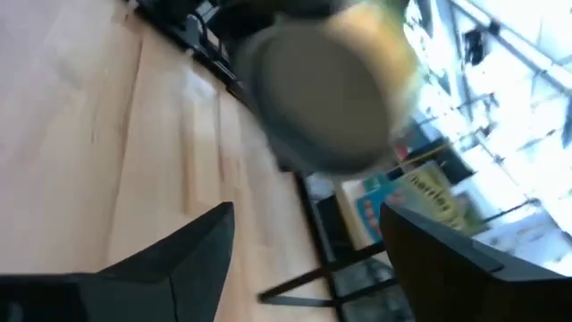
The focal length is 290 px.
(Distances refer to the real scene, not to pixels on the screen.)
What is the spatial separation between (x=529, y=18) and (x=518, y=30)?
0.135 meters

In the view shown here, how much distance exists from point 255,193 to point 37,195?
0.296 meters

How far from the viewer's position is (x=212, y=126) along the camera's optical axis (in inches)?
18.26

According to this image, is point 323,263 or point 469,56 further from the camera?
point 469,56

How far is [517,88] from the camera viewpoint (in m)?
3.278

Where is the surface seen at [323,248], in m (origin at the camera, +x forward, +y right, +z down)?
(0.554, 0.075, 0.162)

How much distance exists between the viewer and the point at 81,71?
29.5cm

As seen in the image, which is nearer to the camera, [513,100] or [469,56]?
[513,100]

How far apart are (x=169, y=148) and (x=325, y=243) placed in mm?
352

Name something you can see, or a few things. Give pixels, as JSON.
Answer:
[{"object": "blurred tin", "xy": [323, 98]}]

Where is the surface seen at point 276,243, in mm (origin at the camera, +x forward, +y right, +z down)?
(447, -11, 124)

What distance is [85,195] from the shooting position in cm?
23.3

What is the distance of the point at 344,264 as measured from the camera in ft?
0.992

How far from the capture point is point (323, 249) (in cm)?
55.2

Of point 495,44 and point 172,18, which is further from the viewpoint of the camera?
point 495,44

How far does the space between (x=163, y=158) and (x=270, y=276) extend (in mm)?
206

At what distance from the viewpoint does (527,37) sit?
124.33 inches

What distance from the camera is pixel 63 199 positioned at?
0.218 m
